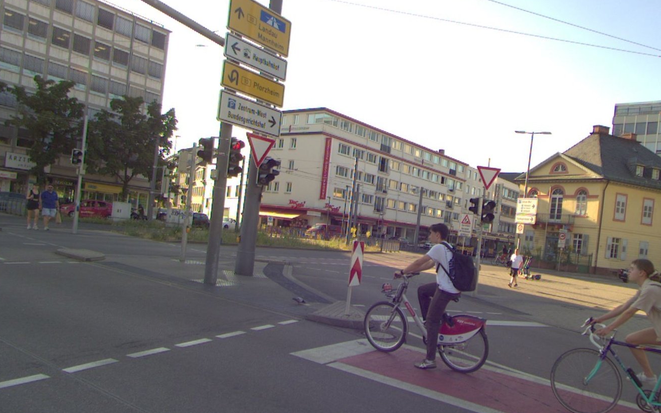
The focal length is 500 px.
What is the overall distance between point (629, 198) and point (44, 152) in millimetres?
55100

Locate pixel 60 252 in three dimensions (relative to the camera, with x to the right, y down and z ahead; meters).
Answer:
(-6.90, 1.16, 13.36)

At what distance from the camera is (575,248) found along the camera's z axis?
47917mm

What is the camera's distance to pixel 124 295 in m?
8.67

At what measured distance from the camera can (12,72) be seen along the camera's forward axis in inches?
1796

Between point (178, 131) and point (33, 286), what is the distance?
4321cm

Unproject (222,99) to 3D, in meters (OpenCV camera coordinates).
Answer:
(-2.28, -2.18, 10.99)

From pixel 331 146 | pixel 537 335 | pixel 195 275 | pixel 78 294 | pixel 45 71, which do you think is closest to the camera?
pixel 78 294

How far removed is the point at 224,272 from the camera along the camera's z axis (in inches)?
558

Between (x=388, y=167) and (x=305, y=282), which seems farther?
(x=388, y=167)

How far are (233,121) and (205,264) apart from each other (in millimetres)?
5827

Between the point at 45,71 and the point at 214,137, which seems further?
the point at 45,71

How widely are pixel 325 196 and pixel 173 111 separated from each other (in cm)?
2070

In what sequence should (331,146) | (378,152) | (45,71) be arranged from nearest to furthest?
1. (45,71)
2. (331,146)
3. (378,152)

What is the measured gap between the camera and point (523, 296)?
18.4m

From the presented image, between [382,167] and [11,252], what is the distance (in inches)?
2673

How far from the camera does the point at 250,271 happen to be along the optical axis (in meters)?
13.9

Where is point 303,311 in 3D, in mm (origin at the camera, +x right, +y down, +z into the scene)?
(-477, 1861, 9104)

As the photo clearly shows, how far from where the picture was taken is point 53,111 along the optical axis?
140 feet

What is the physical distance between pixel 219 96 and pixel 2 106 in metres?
43.2

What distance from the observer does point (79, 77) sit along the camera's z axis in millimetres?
49481

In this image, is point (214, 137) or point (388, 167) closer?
point (214, 137)

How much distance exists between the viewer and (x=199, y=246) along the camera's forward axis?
2255cm
